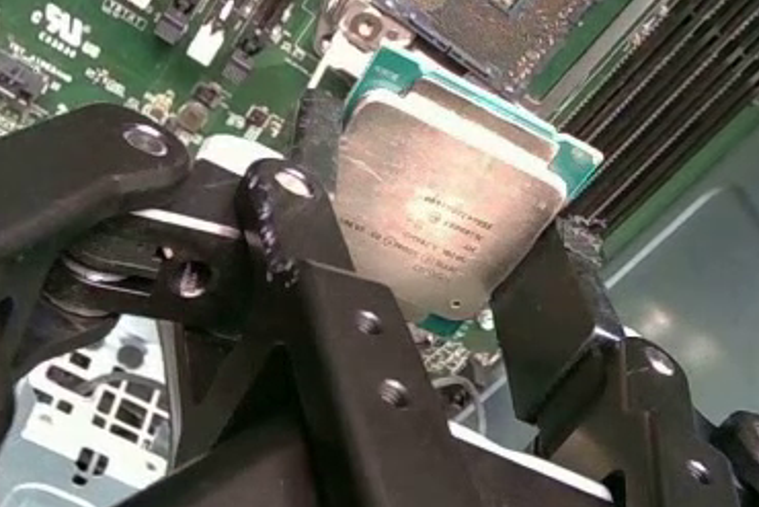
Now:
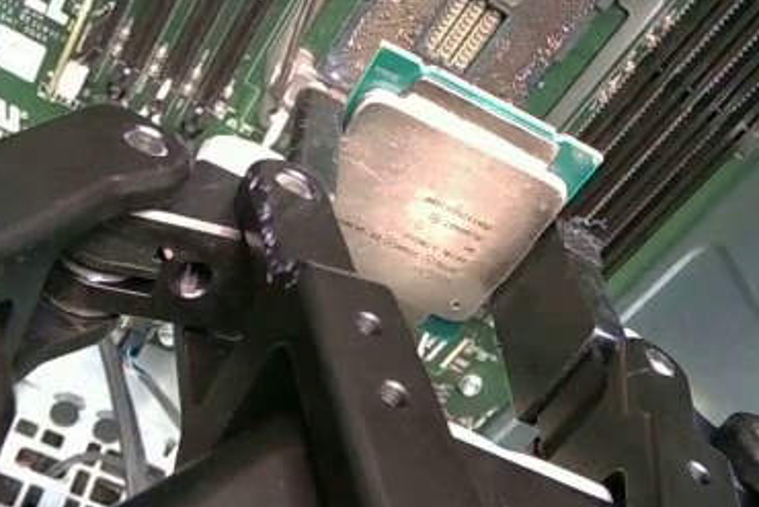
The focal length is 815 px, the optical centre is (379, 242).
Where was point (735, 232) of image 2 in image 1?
[751, 173]
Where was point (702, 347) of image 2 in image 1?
[717, 277]
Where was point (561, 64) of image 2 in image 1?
[600, 5]
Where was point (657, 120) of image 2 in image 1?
[685, 63]
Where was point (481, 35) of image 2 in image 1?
out of view
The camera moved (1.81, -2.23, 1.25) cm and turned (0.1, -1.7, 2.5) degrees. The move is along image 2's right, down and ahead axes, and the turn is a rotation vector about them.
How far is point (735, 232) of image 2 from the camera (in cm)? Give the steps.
Same point in image 1: (751, 173)
Lens distortion: small
With the camera's turn undone = (751, 173) rotated by (-0.1, 1.7, -2.5) degrees = (777, 157)
Disparity in y = 157 - 232 = -75 px
Pixels from centre = 157 - 242 = -85 px
Depth = (focal length × move down - pixels from centre × move ahead) / disparity = (815 × (-2.23) - (-85) × 1.25) / (-75) = (-1817.45 - (-106.25)) / (-75) = -1711.2 / (-75) = 22.8 cm
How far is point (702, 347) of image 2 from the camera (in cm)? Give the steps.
Same point in image 1: (717, 277)
Lens distortion: small
With the camera's turn undone = (717, 277) rotated by (-0.1, 1.7, -2.5) degrees = (747, 263)
Disparity in y = 263 - 347 = -84 px
Pixels from centre = 263 - 242 = 21 px
Depth = (focal length × move down - pixels from centre × move ahead) / disparity = (815 × (-2.23) - 21 × 1.25) / (-84) = (-1817.45 - 26.25) / (-84) = -1843.7 / (-84) = 21.9 cm
